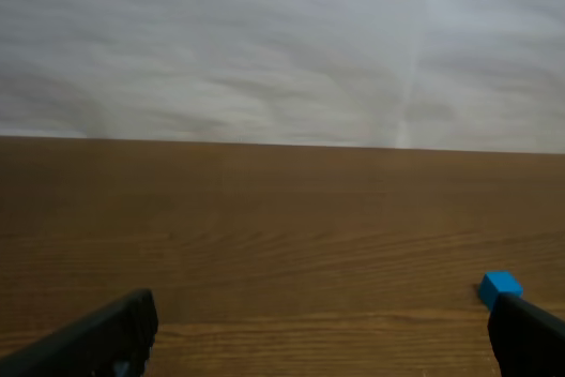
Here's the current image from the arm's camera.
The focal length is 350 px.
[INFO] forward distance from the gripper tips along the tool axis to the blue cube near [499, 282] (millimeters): 198
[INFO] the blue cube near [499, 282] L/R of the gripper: right
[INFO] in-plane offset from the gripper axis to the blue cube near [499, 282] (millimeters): right by 163, down by 160
